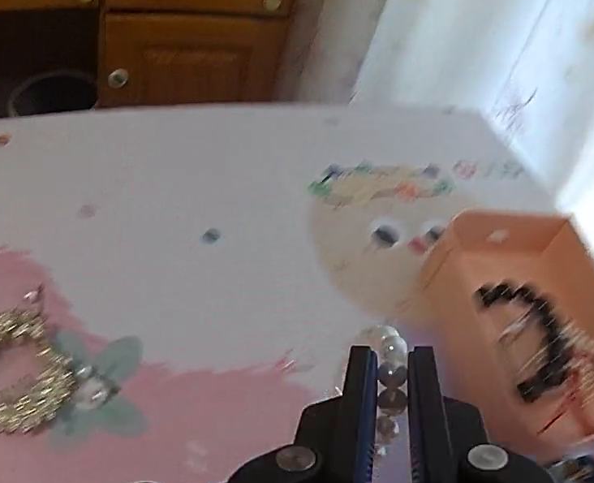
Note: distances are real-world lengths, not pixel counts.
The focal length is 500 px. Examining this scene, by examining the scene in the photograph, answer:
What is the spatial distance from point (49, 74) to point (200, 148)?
0.611 metres

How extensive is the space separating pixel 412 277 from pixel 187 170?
0.192 meters

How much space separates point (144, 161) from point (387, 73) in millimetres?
349

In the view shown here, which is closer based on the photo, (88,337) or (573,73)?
(88,337)

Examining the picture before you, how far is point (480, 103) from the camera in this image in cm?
55.9

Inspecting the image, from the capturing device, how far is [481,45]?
539 mm

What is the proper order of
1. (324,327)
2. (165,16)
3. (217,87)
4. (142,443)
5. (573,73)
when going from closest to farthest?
1. (142,443)
2. (324,327)
3. (573,73)
4. (165,16)
5. (217,87)

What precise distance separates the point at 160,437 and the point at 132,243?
0.135 metres

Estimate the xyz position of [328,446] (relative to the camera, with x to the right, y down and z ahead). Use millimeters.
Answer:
(4, 37, 85)

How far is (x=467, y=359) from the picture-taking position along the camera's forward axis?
29.0 centimetres

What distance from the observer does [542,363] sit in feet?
0.954

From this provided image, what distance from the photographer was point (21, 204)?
0.327 m

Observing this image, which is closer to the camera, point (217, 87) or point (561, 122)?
point (561, 122)

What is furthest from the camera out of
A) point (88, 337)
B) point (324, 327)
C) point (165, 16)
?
point (165, 16)

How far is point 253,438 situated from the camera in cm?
25.9

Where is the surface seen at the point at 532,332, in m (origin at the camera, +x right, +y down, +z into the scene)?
(0.161, 0.065, 0.315)

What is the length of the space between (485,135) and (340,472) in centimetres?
51.1

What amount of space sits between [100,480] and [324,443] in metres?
0.198

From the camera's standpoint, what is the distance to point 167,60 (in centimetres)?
86.4

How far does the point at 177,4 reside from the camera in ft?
2.571

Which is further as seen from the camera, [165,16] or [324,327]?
[165,16]

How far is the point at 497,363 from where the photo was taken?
0.260 metres

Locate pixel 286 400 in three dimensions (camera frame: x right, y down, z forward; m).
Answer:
(-0.009, 0.091, 0.278)
